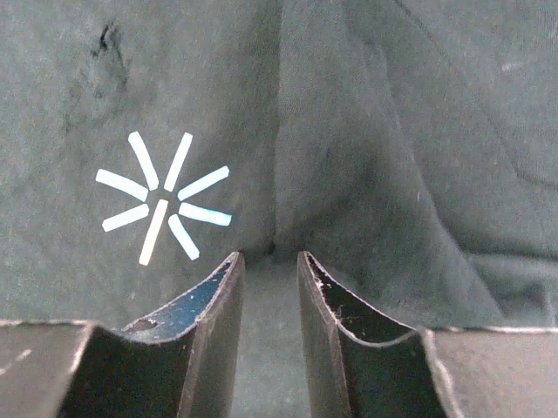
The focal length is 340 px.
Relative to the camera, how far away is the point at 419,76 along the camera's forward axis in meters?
0.125

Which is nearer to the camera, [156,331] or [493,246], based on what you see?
[156,331]

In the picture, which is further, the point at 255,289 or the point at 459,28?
the point at 255,289

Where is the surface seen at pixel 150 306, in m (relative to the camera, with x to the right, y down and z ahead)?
(-0.058, 0.043, 0.152)

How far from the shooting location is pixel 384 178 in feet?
0.457

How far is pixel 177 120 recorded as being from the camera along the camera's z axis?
12.2cm

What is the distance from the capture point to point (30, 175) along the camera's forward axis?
0.403 ft

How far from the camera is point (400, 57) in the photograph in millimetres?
121

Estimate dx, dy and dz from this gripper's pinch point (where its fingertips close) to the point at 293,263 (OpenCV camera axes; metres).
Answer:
(0.010, 0.003, 0.004)

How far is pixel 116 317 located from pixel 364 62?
0.147m

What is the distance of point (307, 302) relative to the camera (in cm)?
10.7

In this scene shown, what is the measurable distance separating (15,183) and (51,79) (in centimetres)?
4.1

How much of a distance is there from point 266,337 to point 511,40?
162 mm

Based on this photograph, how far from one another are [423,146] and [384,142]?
1.7 centimetres

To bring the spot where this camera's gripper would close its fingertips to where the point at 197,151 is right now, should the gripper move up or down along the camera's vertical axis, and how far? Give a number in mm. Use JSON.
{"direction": "up", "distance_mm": 43}

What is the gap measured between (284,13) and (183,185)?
0.071 metres

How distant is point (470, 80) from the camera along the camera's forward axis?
0.128 meters

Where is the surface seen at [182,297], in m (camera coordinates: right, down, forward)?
(-0.026, 0.024, 0.094)

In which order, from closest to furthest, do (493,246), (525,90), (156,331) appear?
(156,331) < (525,90) < (493,246)

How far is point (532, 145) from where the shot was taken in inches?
5.57

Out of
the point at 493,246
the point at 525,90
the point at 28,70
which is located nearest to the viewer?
the point at 28,70

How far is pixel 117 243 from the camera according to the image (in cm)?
13.8

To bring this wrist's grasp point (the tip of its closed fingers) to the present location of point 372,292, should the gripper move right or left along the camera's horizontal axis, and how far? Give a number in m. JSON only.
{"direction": "right", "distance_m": 0.048}

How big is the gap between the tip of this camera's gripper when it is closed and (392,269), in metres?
0.056

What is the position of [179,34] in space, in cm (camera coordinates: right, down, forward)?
(-3.3, -5.8, 11.1)

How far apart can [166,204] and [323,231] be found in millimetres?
66

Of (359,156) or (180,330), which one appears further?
(359,156)
